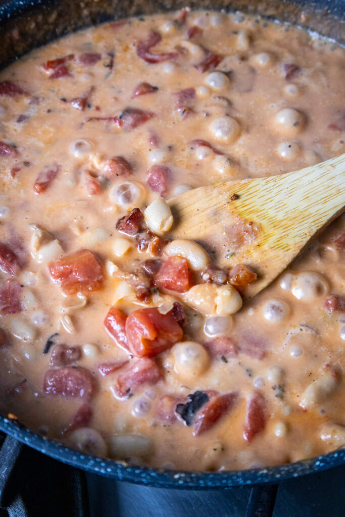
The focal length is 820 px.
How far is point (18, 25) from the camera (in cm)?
36.5
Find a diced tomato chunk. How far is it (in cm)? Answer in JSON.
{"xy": [151, 331], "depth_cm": 28.2}
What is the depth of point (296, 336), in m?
0.295
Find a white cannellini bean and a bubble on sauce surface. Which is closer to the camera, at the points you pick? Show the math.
White cannellini bean: pixel (189, 253), depth ~ 30.1 cm
Bubble on sauce surface: pixel (88, 442), depth ~ 27.2 cm
Compare the depths: 27.2 < 30.1
Closer: bubble on sauce surface
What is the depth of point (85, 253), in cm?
30.5
